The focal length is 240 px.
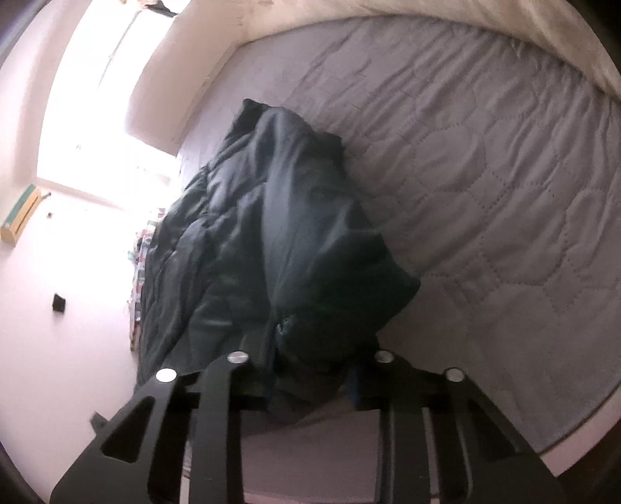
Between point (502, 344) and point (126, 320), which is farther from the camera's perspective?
point (126, 320)

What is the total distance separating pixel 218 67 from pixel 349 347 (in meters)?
1.928

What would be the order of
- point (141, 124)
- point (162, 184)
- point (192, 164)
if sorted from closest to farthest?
point (192, 164), point (141, 124), point (162, 184)

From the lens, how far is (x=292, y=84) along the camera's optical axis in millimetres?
317

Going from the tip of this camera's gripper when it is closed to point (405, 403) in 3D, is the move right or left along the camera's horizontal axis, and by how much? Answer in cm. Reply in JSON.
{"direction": "right", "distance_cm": 2.6}

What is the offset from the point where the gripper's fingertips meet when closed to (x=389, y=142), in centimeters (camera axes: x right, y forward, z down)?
(6.0, 3.4, -12.3)

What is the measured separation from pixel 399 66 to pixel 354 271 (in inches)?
8.53

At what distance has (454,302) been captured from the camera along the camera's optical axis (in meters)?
0.109

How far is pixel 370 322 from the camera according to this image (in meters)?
0.085

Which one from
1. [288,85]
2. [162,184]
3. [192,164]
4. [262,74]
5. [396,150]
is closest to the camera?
[396,150]

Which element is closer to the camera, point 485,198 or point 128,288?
point 485,198

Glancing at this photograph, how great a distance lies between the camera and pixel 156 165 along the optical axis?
3.007 metres

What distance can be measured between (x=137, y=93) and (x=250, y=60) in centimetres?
124.1

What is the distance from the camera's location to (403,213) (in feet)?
0.472

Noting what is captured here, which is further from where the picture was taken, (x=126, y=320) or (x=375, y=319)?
(x=126, y=320)

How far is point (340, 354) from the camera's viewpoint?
8.5 cm

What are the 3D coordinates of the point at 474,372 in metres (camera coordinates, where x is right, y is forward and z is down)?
(0.084, 0.089, 0.060)

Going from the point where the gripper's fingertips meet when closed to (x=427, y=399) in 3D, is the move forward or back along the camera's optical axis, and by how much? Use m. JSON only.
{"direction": "back", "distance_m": 0.071}

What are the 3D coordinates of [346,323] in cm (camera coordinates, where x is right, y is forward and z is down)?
(1.3, 8.4, 2.5)

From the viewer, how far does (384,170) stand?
162 millimetres

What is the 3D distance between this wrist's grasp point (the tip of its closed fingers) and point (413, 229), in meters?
0.082

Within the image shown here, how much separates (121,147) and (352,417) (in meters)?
4.000

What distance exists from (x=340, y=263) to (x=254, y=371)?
0.049 meters

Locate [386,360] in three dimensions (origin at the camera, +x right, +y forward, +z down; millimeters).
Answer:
(27, 75, 37)

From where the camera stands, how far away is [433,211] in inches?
5.07

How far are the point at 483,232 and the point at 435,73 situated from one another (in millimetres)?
144

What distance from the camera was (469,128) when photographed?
0.116 metres
